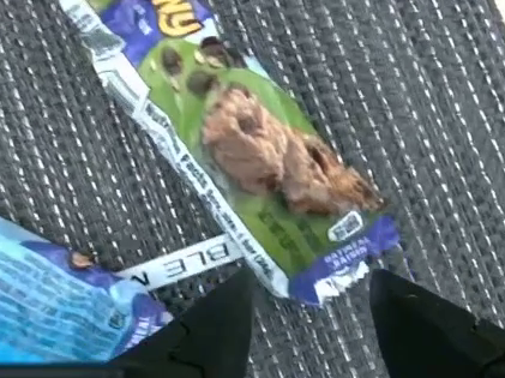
- Does the green-and-purple bar at [248, 143] lie on the left-hand or right-hand side of the gripper?
- Left.
- How far away along the pointing direction is the green-and-purple bar at [248, 143] from the gripper fingertips? Report lengths in centimetres.
- Around 2 cm.
- Please tell me how far I should go up or down in the gripper frame to center on the green-and-purple bar at [248, 143]. Report lengths in centimetres.
- Up by 4 cm.
